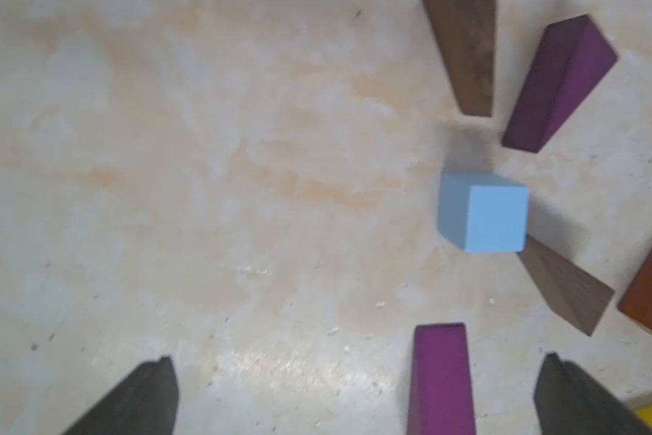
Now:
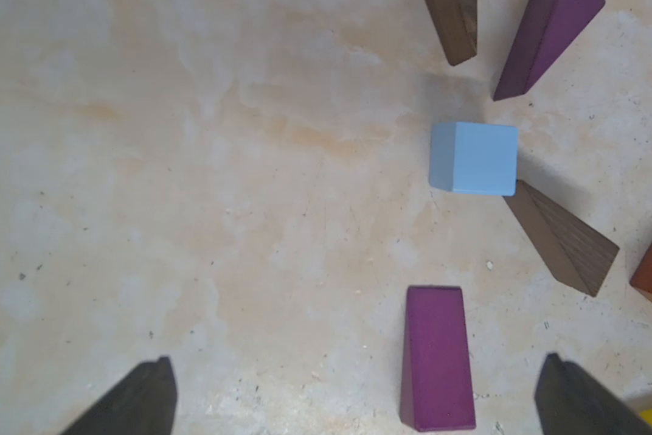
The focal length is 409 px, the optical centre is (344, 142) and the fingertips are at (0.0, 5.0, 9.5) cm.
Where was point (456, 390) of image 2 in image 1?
[460, 414]
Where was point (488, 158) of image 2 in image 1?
[500, 218]
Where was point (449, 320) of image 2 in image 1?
[454, 353]
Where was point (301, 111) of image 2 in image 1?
[312, 166]
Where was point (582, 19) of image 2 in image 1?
[595, 77]
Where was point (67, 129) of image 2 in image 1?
[68, 198]
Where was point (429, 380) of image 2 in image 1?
[434, 407]
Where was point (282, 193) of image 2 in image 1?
[294, 248]
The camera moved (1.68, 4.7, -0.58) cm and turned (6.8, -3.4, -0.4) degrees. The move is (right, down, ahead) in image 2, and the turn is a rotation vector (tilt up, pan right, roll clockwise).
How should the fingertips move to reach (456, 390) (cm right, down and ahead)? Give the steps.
In image 1: (460, 414)
Lens distortion: small
Corrected for the turn = (460, 414) rotated by (-6.8, 3.4, 0.4) degrees = (497, 498)
Shift in y = 498 − 390 = 108 px
Pixels from centre = 498 − 142 = 356 px
Depth = (focal length × move down − pixels from centre × move ahead) ÷ shift = (409 × 4.7 − 356 × (-0.58)) ÷ 108 = (1922.3 − (-206.48)) ÷ 108 = 2128.78 ÷ 108 = 19.7 cm
Right of the camera ≈ 5.4 cm
Down from the camera ≈ 11.1 cm
From the fingertips = (right, down, depth) − fingertips = (5.4, 11.1, 19.7) − (0.0, 5.0, 9.5) = (5.4, 6.1, 10.2) cm
If I closed now, would that point be between the fingertips? no
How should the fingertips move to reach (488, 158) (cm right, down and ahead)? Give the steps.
In image 1: (500, 218)
Lens distortion: small
Corrected for the turn = (500, 218) rotated by (-6.8, 3.4, 0.4) degrees = (533, 274)
Shift in y = 274 − 158 = 116 px
Pixels from centre = 274 − 142 = 132 px
Depth = (focal length × move down − pixels from centre × move ahead) ÷ shift = (409 × 4.7 − 132 × (-0.58)) ÷ 116 = (1922.3 − (-76.56)) ÷ 116 = 1998.86 ÷ 116 = 17.2 cm
Right of the camera = (x − centre x) × depth ÷ focal length = (488 − 344) × 17.2 ÷ 409 = 6.1 cm
Down from the camera = (y − centre y) × depth ÷ focal length = (158 − 142) × 17.2 ÷ 409 = 0.7 cm
From the fingertips = (right, down, depth) − fingertips = (6.1, 0.7, 17.2) − (0.0, 5.0, 9.5) = (6.1, -4.3, 7.7) cm
If I closed now, would that point be between the fingertips? no
